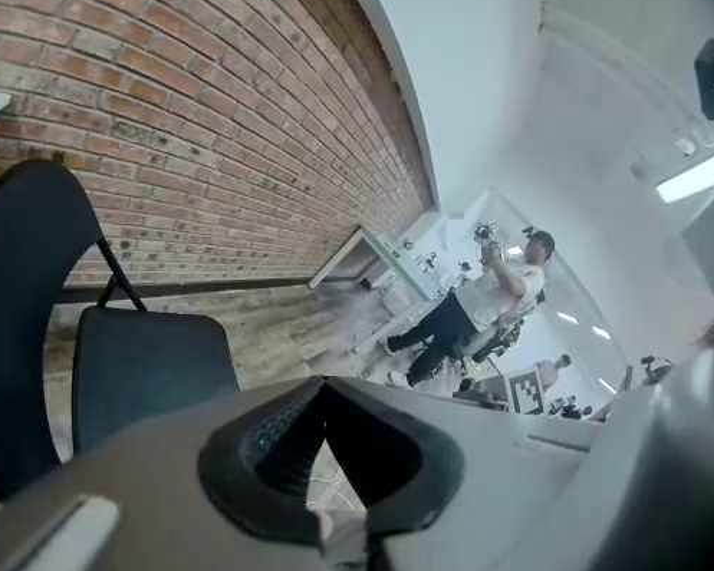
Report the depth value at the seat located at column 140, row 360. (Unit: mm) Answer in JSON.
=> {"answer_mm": 337}
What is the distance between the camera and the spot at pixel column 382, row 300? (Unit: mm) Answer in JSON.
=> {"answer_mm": 3242}
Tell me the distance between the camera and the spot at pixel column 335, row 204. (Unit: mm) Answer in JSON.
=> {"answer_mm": 1264}
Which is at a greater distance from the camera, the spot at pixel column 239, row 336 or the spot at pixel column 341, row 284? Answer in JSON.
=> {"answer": "spot at pixel column 341, row 284"}
